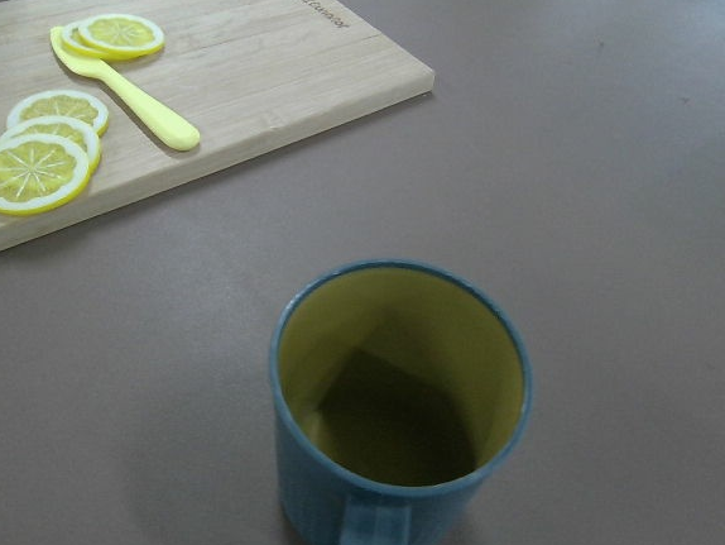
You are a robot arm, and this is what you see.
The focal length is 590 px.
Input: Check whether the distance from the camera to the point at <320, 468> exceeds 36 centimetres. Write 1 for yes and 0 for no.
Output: 0
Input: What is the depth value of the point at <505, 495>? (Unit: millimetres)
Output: About 258 millimetres
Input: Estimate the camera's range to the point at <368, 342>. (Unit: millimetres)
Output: About 240 millimetres
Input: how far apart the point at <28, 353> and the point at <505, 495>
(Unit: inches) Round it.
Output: About 9 inches
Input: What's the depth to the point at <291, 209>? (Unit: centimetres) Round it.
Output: About 36 centimetres
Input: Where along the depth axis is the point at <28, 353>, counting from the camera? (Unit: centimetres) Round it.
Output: About 27 centimetres
